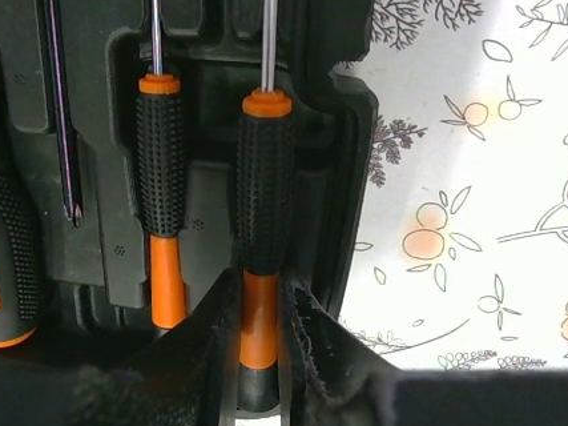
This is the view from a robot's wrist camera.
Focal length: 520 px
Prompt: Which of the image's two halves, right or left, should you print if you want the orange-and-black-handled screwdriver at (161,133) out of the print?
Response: right

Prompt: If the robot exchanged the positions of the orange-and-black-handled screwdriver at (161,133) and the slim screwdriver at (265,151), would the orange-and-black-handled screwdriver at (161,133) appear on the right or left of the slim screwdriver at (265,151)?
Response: right

